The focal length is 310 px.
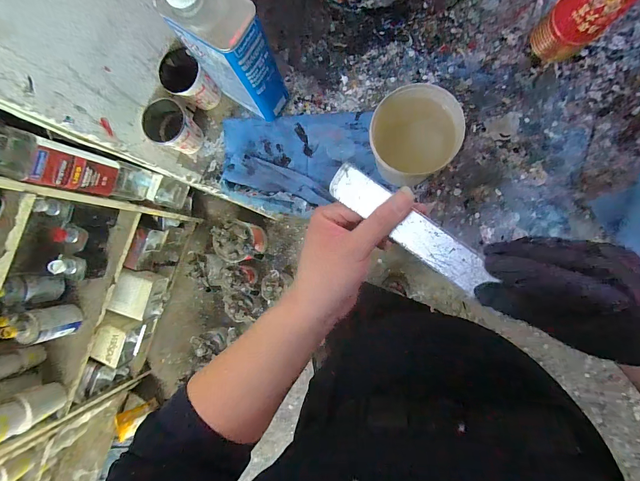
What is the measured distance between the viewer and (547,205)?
458 mm

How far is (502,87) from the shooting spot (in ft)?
1.54

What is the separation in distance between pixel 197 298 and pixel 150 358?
32.4 cm

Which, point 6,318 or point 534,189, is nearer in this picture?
point 534,189

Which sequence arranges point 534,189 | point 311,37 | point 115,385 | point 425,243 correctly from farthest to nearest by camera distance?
1. point 115,385
2. point 311,37
3. point 534,189
4. point 425,243

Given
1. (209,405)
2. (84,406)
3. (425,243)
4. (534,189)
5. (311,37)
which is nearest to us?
(425,243)

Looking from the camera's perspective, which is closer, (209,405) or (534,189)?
(209,405)

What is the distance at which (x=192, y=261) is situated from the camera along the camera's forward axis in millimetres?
1301

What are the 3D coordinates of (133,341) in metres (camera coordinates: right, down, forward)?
(-0.708, 0.383, 1.183)

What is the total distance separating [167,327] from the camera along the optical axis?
1423 mm

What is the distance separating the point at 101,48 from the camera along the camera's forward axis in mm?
381

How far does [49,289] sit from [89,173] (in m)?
0.41

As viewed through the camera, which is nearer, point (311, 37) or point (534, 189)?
point (534, 189)

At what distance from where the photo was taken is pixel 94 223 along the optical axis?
37.39 inches

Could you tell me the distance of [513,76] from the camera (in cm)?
46.5

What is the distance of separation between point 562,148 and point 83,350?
135.3cm

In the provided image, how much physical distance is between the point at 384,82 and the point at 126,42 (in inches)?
14.46

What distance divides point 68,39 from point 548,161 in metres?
0.63

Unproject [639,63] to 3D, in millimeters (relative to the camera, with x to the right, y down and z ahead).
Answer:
(450, -250, 440)

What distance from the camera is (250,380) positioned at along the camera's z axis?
0.32 metres

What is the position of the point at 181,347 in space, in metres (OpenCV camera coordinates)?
(-0.651, 0.500, 1.465)

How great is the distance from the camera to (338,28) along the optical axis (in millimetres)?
505

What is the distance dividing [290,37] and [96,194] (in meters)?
0.71
